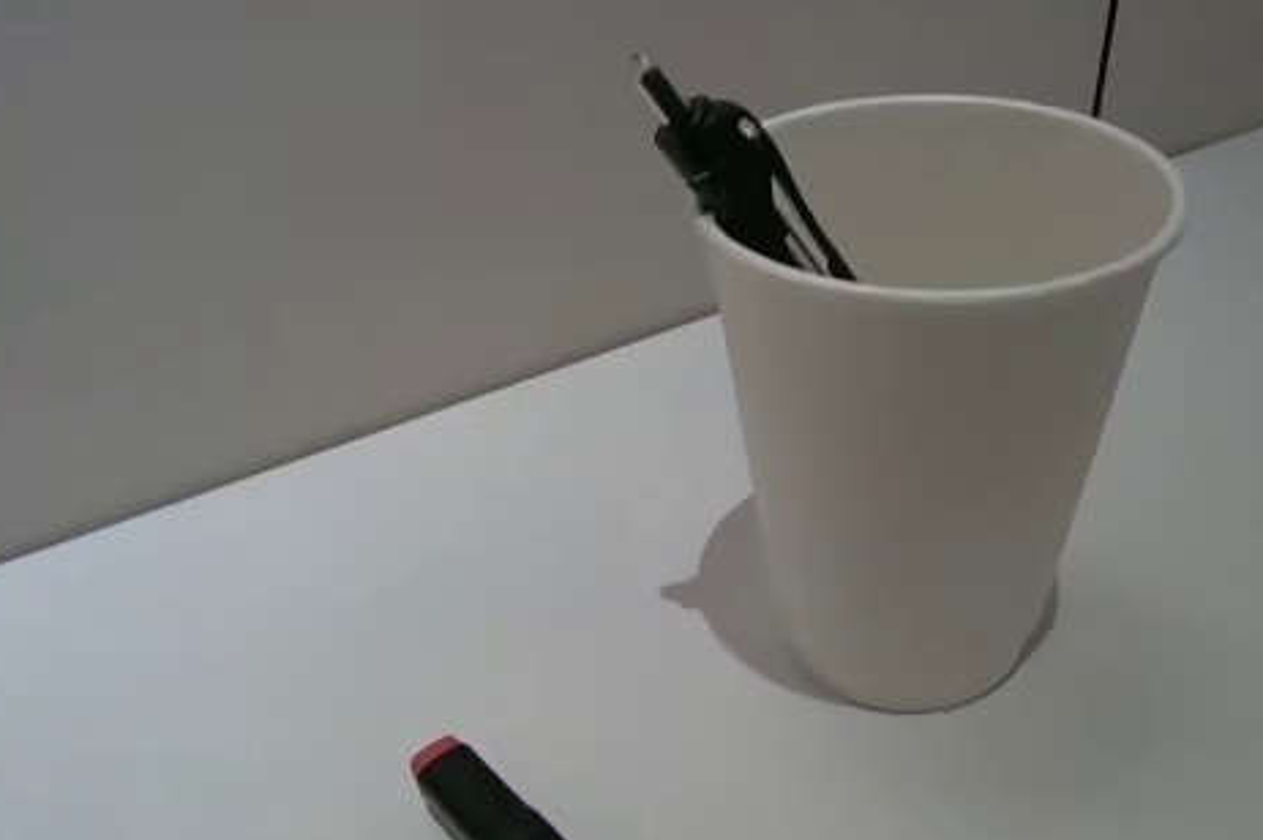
the white paper cup overall length: 0.126 m
depth reading for the white paper cup: 0.195 m
width across the white paper cup: 0.078 m
